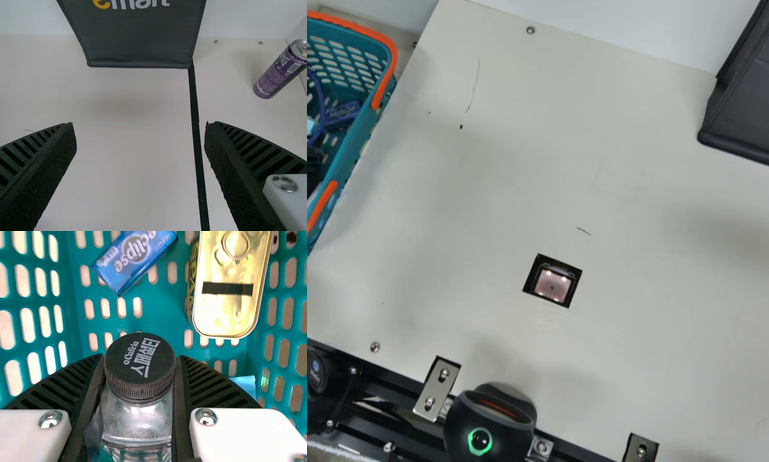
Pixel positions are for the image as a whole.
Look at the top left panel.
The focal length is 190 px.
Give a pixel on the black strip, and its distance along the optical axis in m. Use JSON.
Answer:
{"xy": [195, 125], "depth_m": 0.464}

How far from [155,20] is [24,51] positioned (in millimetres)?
420

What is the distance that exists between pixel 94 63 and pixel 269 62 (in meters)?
0.509

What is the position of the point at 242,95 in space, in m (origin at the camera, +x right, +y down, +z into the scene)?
(0.236, -0.051, 0.502)

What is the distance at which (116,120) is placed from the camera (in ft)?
1.527

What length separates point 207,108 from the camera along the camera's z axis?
48.5cm

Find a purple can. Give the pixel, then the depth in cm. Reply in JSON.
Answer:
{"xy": [280, 69], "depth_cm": 40.7}

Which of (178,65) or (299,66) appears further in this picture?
(178,65)

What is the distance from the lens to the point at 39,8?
507mm

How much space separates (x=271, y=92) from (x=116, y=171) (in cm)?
42.4

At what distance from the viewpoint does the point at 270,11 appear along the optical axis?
1.684 ft

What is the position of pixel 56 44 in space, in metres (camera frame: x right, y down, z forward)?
(-0.295, -0.213, 0.567)

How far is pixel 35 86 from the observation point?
50.3cm

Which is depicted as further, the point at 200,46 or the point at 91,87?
the point at 200,46

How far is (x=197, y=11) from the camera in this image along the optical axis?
38.8 cm

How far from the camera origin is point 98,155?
42.9 centimetres

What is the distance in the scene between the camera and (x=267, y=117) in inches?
18.77

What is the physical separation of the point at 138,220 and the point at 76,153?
19.9 cm

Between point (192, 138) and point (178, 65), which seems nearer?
point (192, 138)
